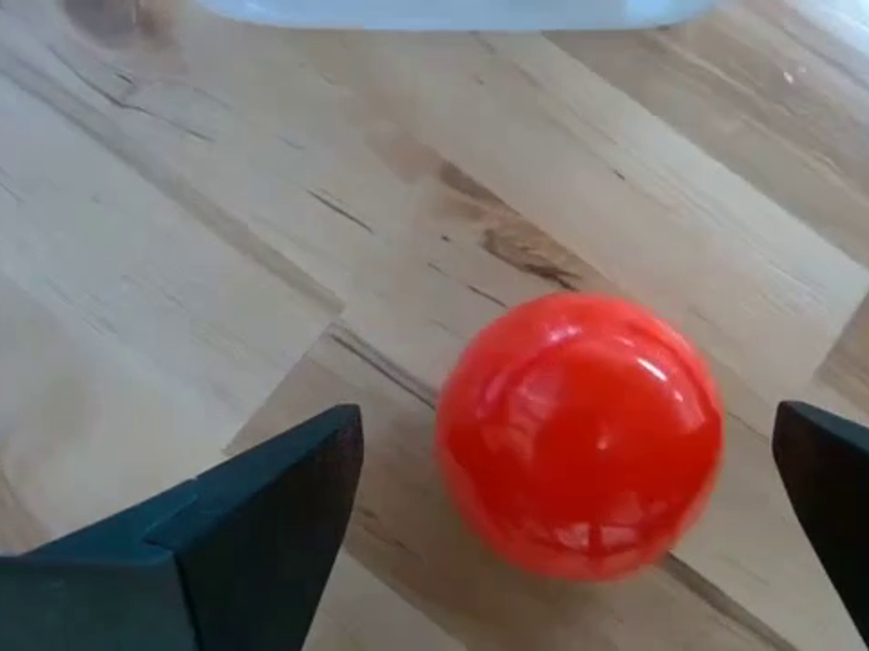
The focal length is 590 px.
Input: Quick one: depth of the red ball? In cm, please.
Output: 9.6 centimetres.
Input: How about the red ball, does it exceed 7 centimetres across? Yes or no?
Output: No.
